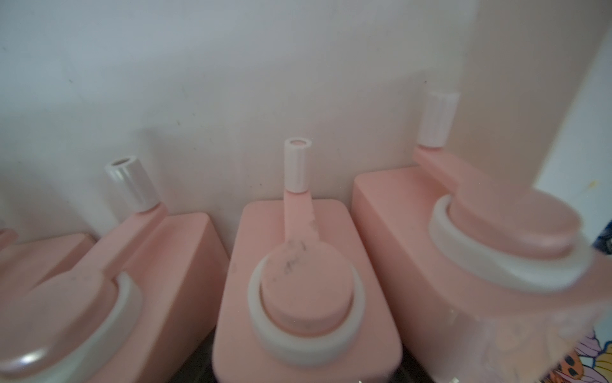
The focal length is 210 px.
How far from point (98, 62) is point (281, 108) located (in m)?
0.071

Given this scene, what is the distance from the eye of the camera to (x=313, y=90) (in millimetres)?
94

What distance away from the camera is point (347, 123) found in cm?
10.2

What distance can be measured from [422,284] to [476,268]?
15 millimetres

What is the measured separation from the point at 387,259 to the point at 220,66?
0.097 m

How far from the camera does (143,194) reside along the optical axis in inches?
3.71

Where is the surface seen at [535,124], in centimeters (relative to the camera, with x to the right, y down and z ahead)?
(8.0, -2.4, 7.3)

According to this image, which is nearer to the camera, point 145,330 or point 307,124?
point 145,330

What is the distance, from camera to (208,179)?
10.9 cm

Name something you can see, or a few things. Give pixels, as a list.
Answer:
- pink pencil sharpeners (304, 298)

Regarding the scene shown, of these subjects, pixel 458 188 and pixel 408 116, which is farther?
pixel 408 116

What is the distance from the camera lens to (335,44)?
0.086 meters

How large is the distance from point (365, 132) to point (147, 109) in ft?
0.320

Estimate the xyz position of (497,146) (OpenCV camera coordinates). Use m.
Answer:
(0.080, -0.020, 0.087)

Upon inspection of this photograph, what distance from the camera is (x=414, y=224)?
0.081 metres

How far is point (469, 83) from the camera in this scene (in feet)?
0.305

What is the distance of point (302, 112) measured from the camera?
9.8 cm
